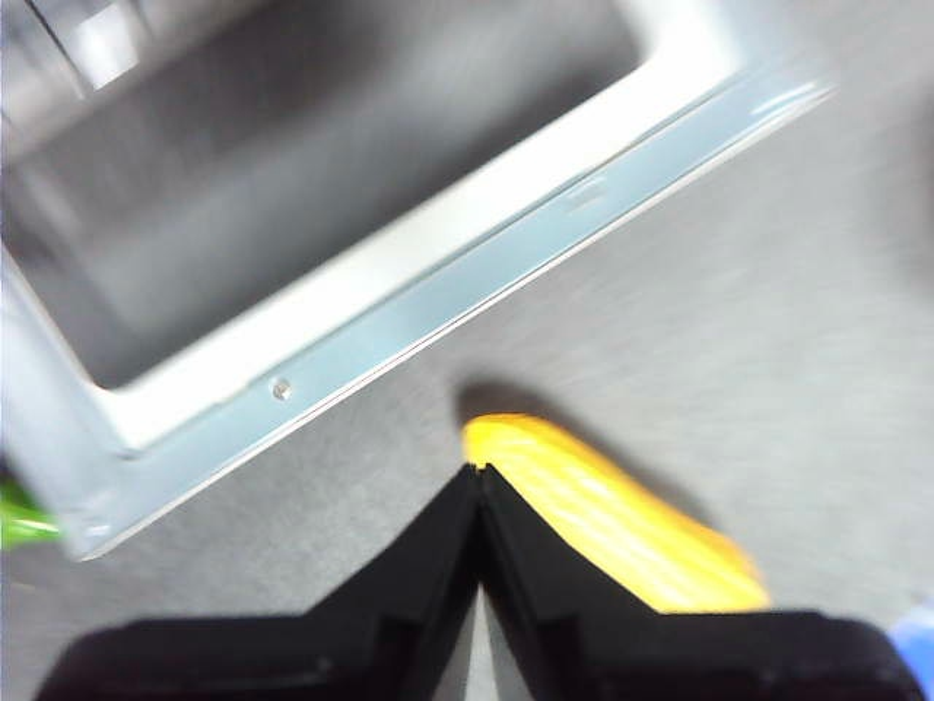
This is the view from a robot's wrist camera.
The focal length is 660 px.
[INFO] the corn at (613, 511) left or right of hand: right
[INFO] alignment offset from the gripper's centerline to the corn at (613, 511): 0.049 m to the right, 0.070 m down
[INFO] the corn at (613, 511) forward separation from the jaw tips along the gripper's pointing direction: 0.103 m
